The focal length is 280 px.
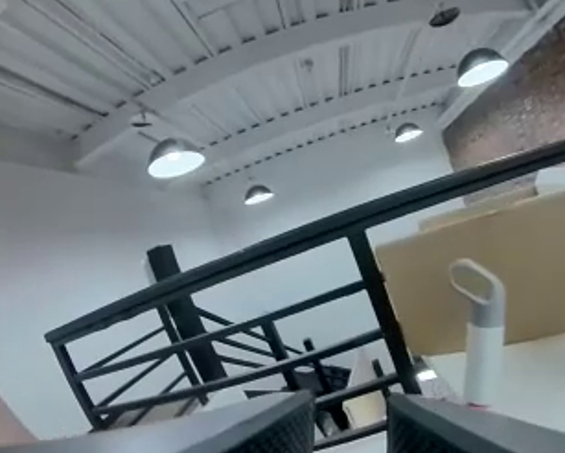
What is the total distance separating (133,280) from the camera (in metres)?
3.558

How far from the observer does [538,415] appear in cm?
11.5

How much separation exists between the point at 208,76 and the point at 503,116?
4.271 m

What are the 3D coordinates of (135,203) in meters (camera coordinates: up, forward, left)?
(0.360, 4.127, 2.193)

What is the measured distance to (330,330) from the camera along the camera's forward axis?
5.799 meters

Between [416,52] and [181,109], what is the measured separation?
10.843 feet

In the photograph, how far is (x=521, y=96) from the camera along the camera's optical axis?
113.56 inches

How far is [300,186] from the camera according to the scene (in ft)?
20.871

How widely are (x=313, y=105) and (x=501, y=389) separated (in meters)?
4.909

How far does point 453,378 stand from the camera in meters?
0.206

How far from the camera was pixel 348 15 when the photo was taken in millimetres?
2475

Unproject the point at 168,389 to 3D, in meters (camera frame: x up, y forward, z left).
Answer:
(-1.034, 1.665, 0.795)

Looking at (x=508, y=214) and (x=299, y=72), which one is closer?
(x=508, y=214)

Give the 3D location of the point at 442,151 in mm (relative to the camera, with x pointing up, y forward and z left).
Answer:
(1860, 5768, -3670)

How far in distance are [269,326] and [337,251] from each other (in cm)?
294.5

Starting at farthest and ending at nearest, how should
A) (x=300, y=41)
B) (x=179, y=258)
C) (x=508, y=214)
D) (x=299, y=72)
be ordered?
1. (x=179, y=258)
2. (x=299, y=72)
3. (x=300, y=41)
4. (x=508, y=214)

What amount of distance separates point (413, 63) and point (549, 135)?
2.256m

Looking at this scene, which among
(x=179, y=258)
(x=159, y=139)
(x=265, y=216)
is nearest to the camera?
(x=159, y=139)

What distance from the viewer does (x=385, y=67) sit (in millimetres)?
3781

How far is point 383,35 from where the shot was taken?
3.033 meters

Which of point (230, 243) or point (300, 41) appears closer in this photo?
point (300, 41)

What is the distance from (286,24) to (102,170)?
2908mm

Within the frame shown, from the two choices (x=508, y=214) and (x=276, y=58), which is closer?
(x=508, y=214)
